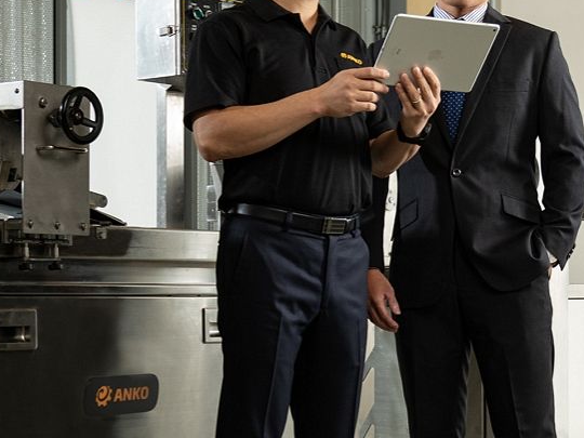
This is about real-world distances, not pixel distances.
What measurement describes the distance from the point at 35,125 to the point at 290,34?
515mm

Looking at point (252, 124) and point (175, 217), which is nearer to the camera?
point (252, 124)

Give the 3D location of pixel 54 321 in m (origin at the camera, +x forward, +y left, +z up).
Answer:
(2.50, 0.47, -0.20)

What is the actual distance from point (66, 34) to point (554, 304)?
2.86 meters

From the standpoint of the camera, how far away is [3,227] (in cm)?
240

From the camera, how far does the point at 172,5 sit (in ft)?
10.2

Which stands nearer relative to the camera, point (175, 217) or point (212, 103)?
point (212, 103)

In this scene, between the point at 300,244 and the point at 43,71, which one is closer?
the point at 300,244

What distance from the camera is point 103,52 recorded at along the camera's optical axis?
5900 mm

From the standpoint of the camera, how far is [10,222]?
240cm

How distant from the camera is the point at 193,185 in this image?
6.25 metres

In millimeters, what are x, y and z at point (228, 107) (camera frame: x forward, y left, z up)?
(2326, 115, 202)

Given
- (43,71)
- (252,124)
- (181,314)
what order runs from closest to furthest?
1. (252,124)
2. (181,314)
3. (43,71)

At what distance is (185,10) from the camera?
10.2ft

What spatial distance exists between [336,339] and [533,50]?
28.2 inches

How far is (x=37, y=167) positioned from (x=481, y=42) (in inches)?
33.7

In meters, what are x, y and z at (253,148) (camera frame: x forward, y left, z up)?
(2.31, 0.07, 0.13)

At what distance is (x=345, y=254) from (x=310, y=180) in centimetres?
16

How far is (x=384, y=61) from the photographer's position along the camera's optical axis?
228cm

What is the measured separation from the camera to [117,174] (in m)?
5.86

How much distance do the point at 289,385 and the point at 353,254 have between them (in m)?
0.28

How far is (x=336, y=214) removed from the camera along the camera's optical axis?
7.84ft

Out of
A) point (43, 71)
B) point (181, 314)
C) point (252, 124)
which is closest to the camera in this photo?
point (252, 124)
